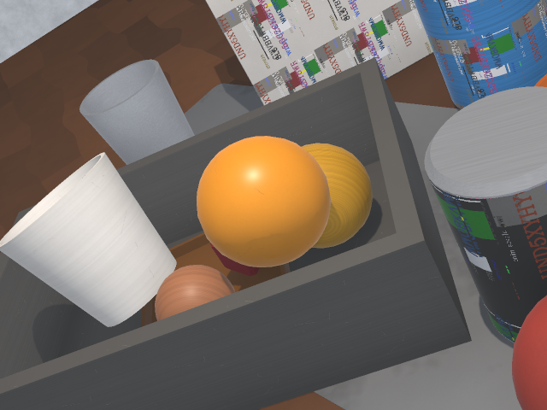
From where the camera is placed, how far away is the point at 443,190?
0.320m

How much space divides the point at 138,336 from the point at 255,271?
0.121 meters

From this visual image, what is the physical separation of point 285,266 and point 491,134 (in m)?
0.196

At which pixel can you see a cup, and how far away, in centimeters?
(93,244), 43.1 centimeters

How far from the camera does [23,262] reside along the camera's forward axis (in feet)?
1.439

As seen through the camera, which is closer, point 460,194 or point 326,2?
point 460,194

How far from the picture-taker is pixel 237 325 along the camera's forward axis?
1.248 feet

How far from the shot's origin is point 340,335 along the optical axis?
385 mm

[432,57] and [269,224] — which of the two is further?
[432,57]

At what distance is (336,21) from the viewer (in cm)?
60.1

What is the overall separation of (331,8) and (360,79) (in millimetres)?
115

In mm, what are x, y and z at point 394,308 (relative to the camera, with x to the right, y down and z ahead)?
(61, 52, 374)

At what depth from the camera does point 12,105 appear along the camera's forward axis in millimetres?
1078

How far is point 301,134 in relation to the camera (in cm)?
53.1

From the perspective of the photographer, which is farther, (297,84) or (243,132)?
(297,84)

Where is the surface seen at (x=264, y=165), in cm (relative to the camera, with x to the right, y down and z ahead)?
(-0.5, -2.1, 38.9)

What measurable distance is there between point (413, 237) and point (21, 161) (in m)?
0.653

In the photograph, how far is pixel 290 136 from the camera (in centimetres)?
53.2
